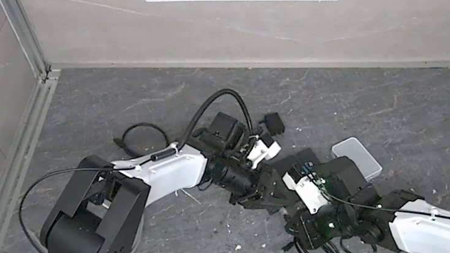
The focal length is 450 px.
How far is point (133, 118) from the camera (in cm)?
112.5
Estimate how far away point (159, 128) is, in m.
1.09
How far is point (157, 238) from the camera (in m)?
0.92
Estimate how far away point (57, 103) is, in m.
1.16
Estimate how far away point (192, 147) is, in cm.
71.9
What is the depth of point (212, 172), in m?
0.73
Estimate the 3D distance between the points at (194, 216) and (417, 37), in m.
0.76
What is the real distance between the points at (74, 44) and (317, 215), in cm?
81.3
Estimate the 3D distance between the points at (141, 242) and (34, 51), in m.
0.62
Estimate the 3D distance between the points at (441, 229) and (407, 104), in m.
0.63
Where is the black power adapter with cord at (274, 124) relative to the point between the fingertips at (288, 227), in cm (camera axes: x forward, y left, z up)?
21.5, 0.8, 19.4
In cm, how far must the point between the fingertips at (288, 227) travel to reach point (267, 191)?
11.4
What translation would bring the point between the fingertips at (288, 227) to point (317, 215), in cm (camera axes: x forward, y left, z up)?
-9.6, -4.1, 4.8
